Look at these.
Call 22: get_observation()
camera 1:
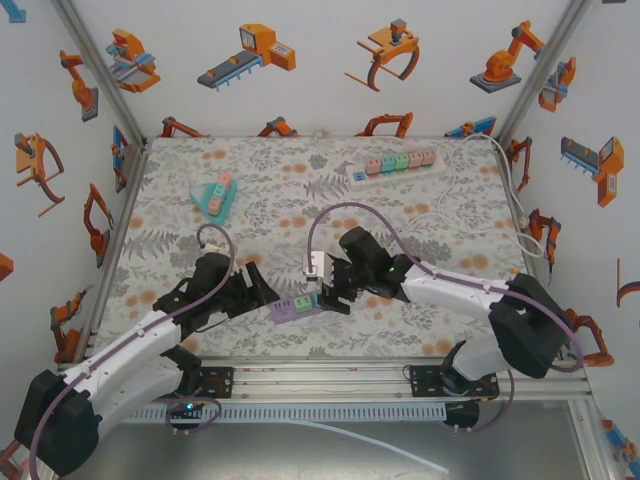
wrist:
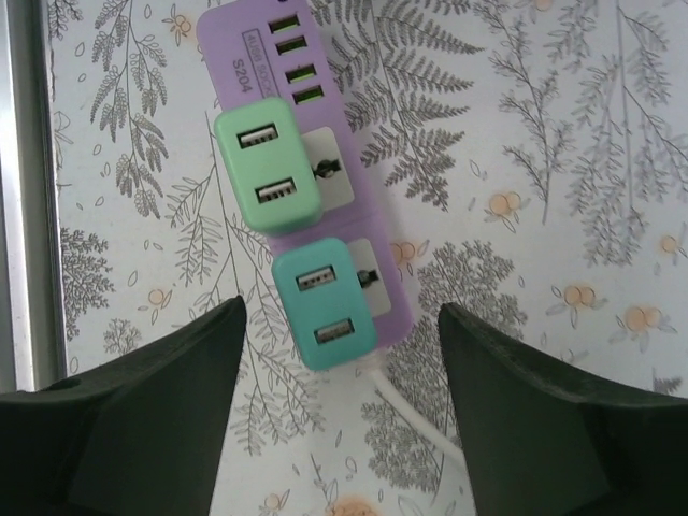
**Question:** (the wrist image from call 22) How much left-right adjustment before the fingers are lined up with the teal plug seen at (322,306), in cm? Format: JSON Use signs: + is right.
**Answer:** {"right_cm": -0.6}

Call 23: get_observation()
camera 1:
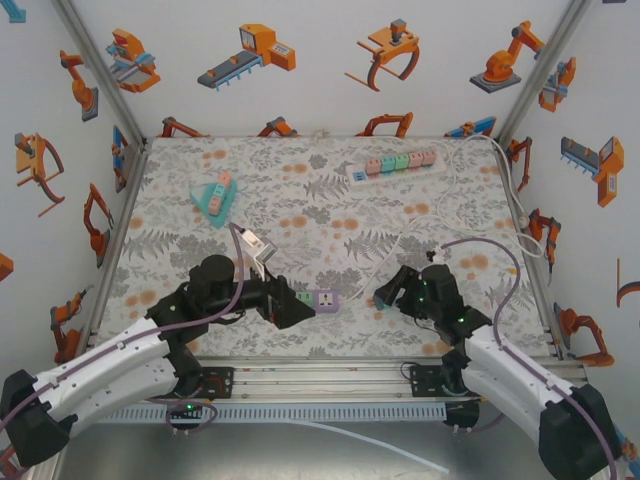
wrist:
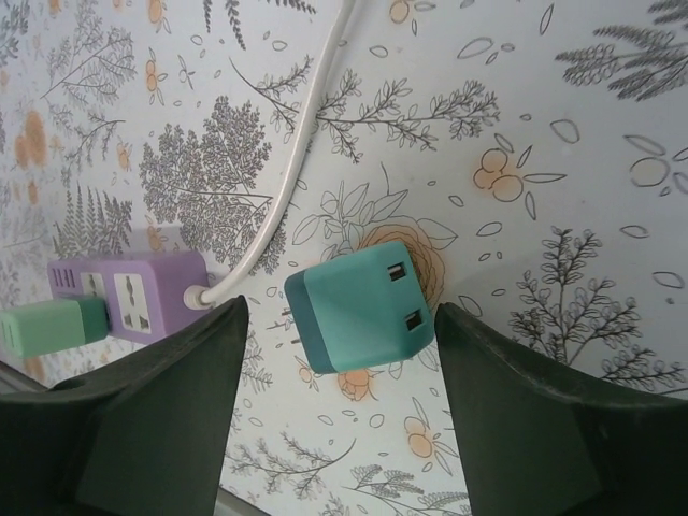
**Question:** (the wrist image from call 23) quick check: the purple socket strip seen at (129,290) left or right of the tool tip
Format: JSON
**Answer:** {"result": "left"}

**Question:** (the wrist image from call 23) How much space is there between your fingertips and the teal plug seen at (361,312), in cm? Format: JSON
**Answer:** {"result_cm": 0.8}

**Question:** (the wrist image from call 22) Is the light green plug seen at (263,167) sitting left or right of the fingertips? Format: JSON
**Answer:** {"result": "left"}

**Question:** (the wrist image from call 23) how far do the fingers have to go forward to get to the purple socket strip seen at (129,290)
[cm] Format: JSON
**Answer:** {"result_cm": 5.6}

